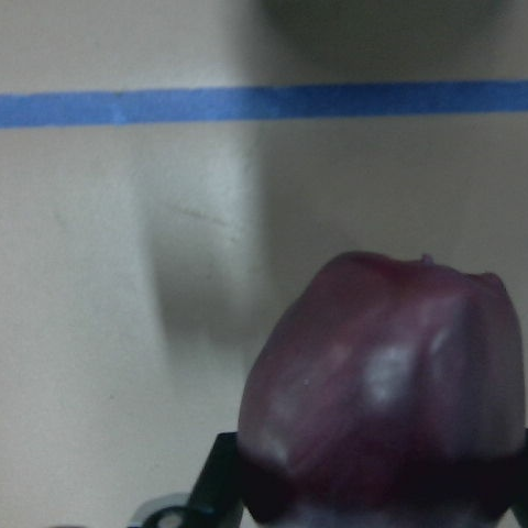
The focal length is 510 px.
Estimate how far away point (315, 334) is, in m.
0.130
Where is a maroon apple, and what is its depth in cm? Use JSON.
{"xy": [382, 411], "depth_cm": 11.9}
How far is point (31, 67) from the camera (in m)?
0.148
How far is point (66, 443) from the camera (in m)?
0.182
